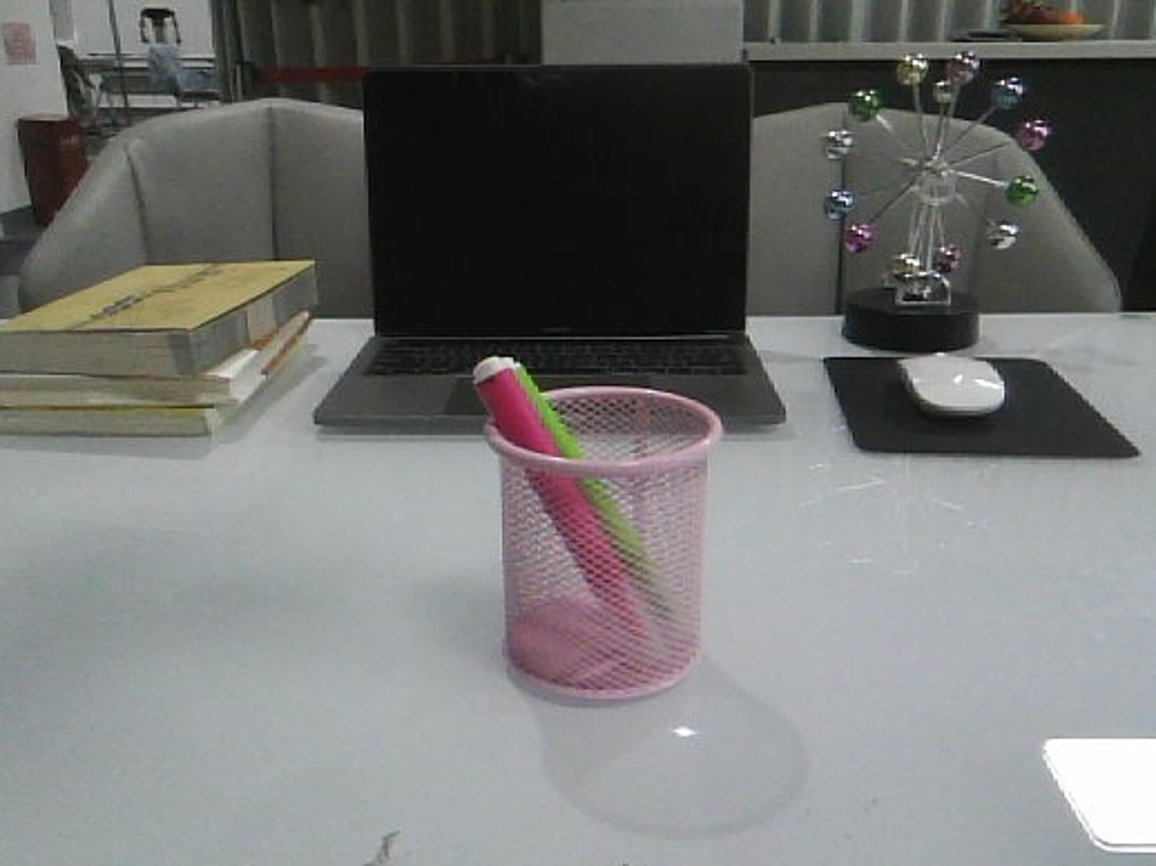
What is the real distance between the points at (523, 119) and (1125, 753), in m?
0.658
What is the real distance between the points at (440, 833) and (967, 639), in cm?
24.1
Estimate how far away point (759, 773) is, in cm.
38.4
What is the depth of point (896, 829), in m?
0.356
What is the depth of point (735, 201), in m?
0.859
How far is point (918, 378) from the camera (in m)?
0.717
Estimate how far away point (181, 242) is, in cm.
120.5
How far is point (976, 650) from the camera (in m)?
0.460
